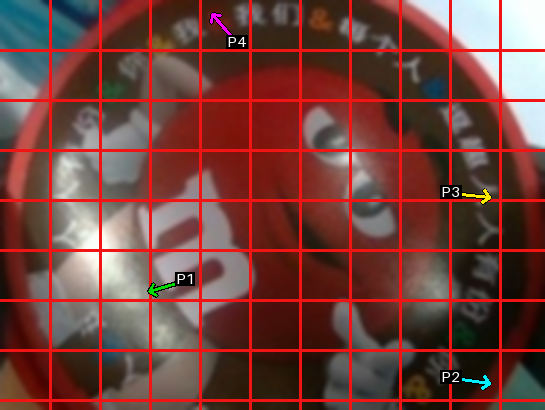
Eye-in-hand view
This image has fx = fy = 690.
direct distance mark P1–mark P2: 0.042 metres.
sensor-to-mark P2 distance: 0.087 metres.
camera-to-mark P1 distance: 0.083 metres.
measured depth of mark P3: 0.088 metres.
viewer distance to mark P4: 0.082 metres.
